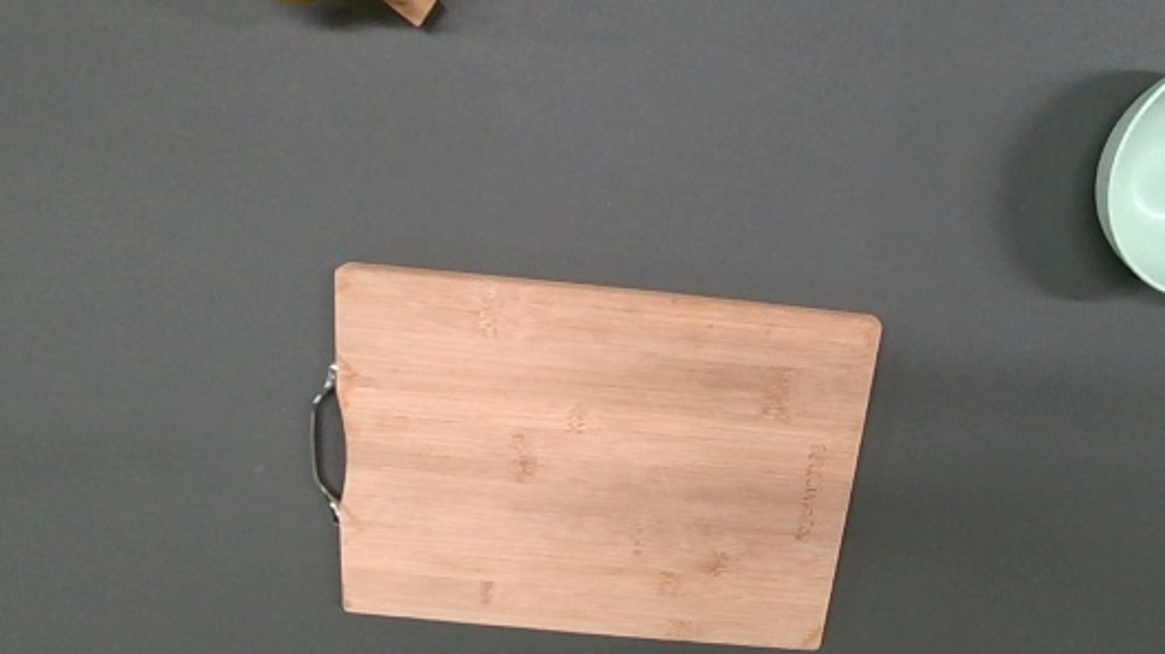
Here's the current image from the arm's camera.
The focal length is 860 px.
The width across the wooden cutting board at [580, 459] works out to 32.7 centimeters.
